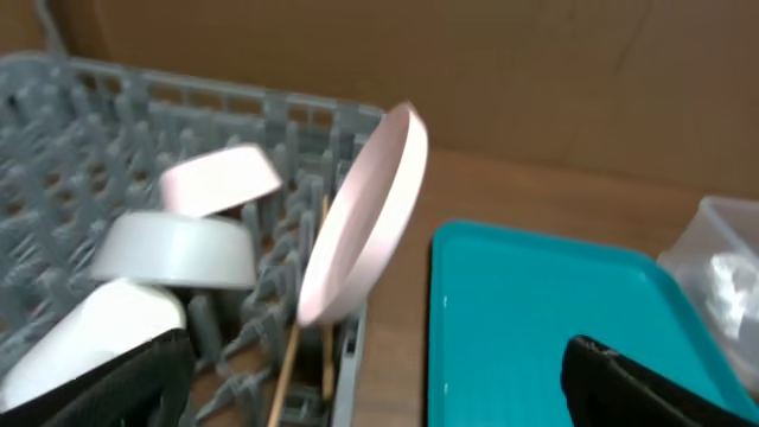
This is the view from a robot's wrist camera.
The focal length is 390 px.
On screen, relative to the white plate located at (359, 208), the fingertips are lower.
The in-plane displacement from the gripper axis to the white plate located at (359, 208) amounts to 20 mm to the left and 83 mm down.
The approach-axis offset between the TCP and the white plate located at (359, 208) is 260 mm.
